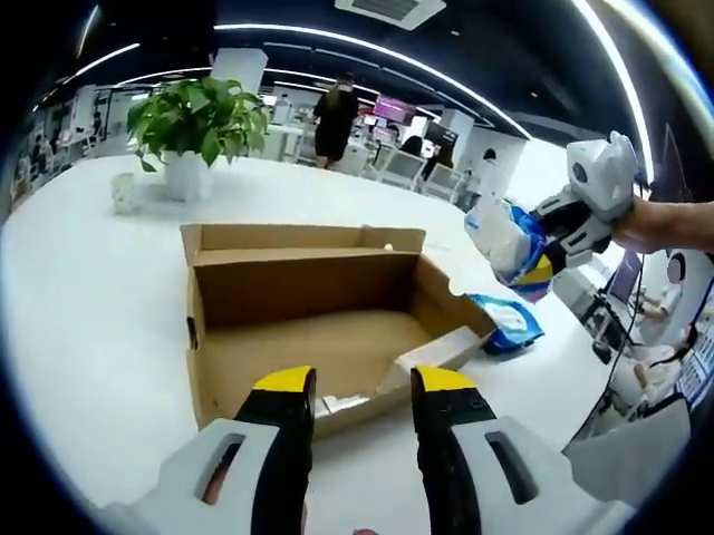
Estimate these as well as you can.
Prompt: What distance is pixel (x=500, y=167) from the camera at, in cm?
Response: 496.9 centimetres

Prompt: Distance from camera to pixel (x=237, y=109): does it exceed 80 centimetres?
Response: No

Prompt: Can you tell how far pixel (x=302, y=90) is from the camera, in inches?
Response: 203.0 inches

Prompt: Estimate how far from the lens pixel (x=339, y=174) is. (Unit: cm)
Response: 103.7 centimetres

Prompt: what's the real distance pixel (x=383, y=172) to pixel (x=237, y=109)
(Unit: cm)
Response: 220.1 centimetres

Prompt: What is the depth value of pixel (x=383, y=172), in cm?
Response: 244.7 centimetres

